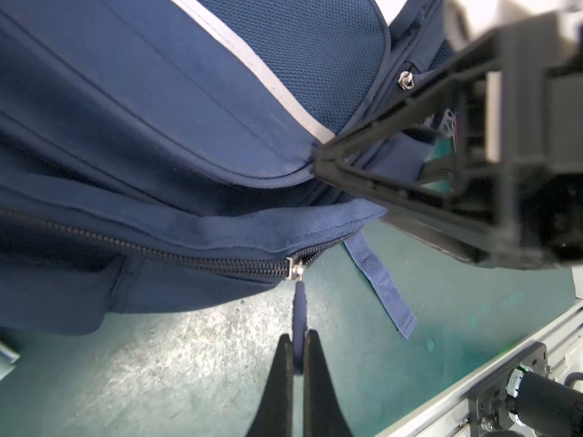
i need the depth for the backpack at column 136, row 94
Answer:
roughly 0.099 m
Need depth of the surface at column 404, row 335 from the camera.
Answer:
roughly 0.253 m
Between the surface at column 122, row 342 and the surface at column 453, row 351, which is further from where the shot was taken?
Answer:
the surface at column 453, row 351
